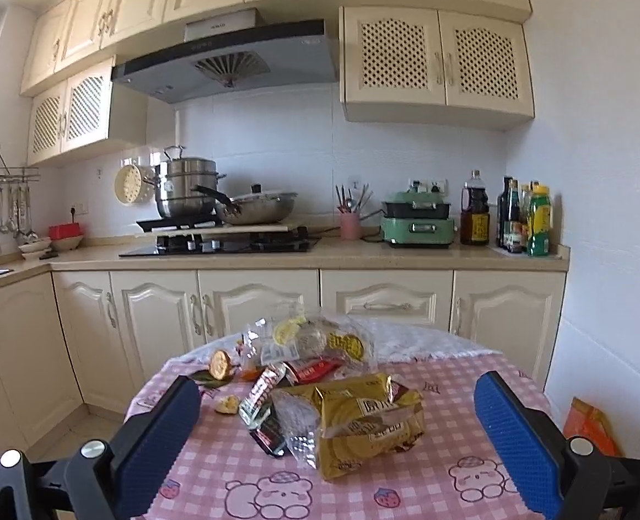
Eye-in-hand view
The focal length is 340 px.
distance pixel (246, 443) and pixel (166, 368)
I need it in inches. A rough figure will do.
About 9 in apart.
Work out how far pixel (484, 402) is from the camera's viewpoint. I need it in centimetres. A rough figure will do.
About 10 cm from the camera.
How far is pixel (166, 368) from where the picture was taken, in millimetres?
That's 495 mm.
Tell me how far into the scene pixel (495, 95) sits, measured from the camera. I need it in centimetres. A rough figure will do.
Somewhere near 108 cm.
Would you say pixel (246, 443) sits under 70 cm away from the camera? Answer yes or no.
yes
